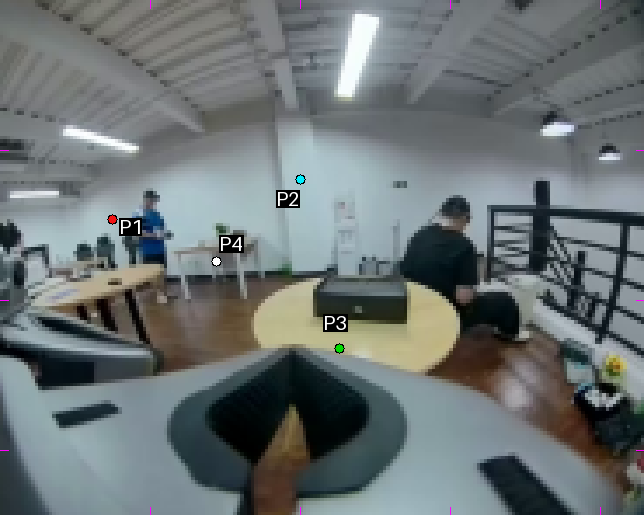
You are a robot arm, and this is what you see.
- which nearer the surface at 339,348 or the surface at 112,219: The surface at 339,348
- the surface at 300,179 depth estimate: 2.8m
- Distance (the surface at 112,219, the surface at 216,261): 2.9m
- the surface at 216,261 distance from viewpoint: 3.2m
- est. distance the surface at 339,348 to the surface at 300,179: 2.8m
